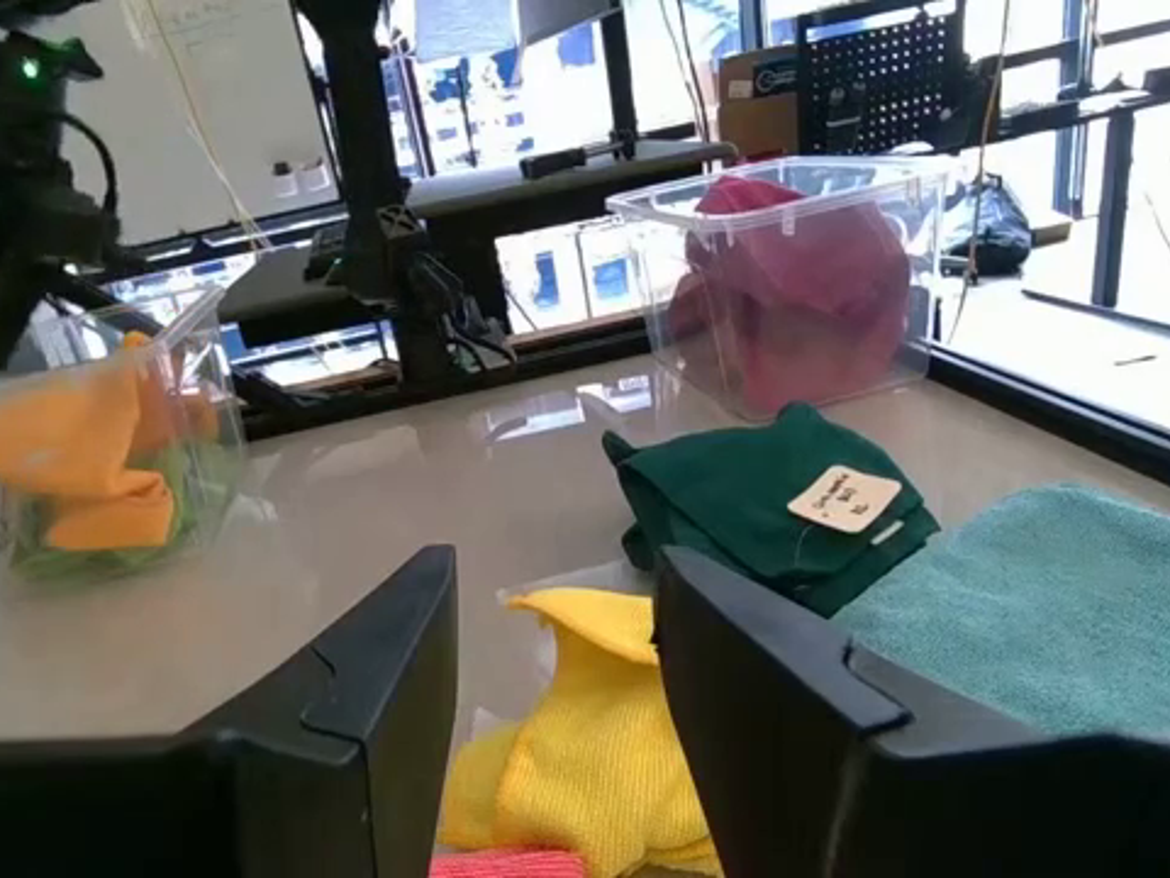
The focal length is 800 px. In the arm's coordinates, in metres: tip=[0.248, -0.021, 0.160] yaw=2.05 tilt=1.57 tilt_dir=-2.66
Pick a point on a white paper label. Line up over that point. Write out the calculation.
White paper label: at (842, 503)
Going straight down, the gripper lands: below the picture
Gap right in the picture: about 0.129 m
Gap up in the picture: about 0.233 m
Picture right, in the arm's axes = (cos(yaw), sin(yaw)) = (cos(2.05), sin(2.05)) = (-0.461, 0.887)
Picture up, in the arm's axes = (-sin(yaw), cos(yaw)) = (-0.887, -0.461)
Move = gap right * picture right + gap up * picture up = 0.129 * (-0.461, 0.887) + 0.233 * (-0.887, -0.461) = (-0.266, 0.007) m
Goal = tip + move = (0.248, -0.021) + (-0.266, 0.007) = (-0.018, -0.014) m
Distance to move = sqrt((-0.266)^2 + 0.007^2) = 0.266 m
Already lined up (within 0.02 m)? 0.266 >= 0.02, so no
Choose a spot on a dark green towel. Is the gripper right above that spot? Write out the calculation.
Dark green towel: at (710, 486)
Going straight down, the gripper lands: below the picture
Gap right in the picture: about 0.076 m
Gap up in the picture: about 0.258 m
Picture right, in the arm's axes = (cos(yaw), sin(yaw)) = (cos(2.05), sin(2.05)) = (-0.461, 0.887)
Picture up, in the arm's axes = (-sin(yaw), cos(yaw)) = (-0.887, -0.461)
Move = gap right * picture right + gap up * picture up = 0.076 * (-0.461, 0.887) + 0.258 * (-0.887, -0.461) = (-0.264, -0.052) m
Goal = tip + move = (0.248, -0.021) + (-0.264, -0.052) = (-0.016, -0.073) m
Distance to move = sqrt((-0.264)^2 + (-0.052)^2) = 0.269 m
Lined up (within 0.02 m)? 0.269 >= 0.02, so no
